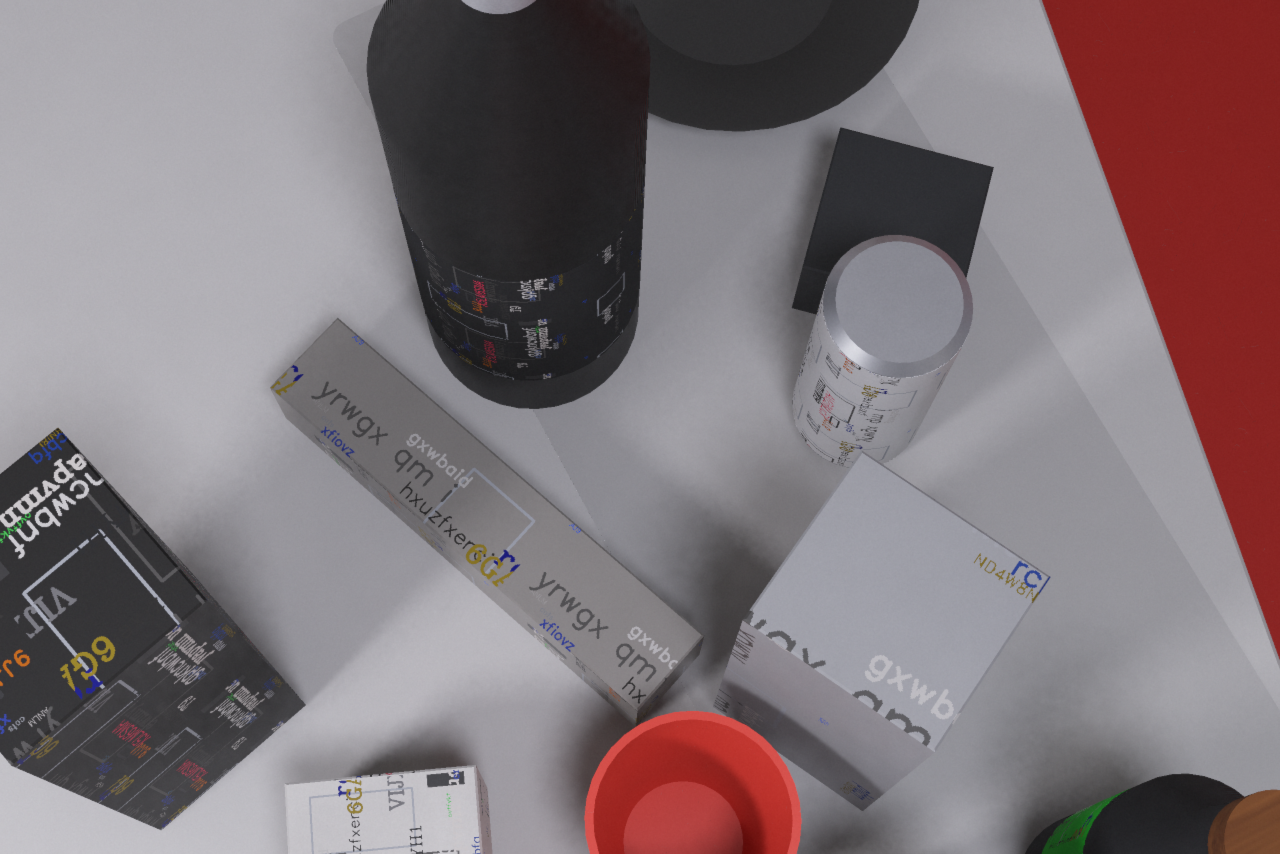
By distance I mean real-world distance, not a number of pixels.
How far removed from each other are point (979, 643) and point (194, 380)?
37.0cm

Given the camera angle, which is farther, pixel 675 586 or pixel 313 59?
pixel 313 59

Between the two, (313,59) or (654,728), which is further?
(313,59)

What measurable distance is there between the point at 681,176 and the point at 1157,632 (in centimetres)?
27.2

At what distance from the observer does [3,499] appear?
0.630 m

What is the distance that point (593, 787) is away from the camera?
727mm

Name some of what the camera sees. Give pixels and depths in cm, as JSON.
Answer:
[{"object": "box", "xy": [117, 649], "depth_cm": 61.8}]

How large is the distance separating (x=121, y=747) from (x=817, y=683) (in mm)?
225

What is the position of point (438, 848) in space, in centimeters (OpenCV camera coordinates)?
(-7.1, 14.8, 74.0)

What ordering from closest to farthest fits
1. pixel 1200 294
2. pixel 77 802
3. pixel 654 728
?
1. pixel 654 728
2. pixel 77 802
3. pixel 1200 294

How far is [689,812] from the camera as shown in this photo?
818mm

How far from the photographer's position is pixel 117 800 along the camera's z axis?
73.0 cm

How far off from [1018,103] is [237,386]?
13.87 inches

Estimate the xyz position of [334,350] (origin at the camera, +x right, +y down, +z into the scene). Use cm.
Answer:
(-11.9, -3.0, 82.3)

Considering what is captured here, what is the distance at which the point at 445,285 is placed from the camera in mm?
745

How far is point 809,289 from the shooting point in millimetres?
852

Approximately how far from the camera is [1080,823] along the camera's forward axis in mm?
733

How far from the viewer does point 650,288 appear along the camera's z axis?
880mm
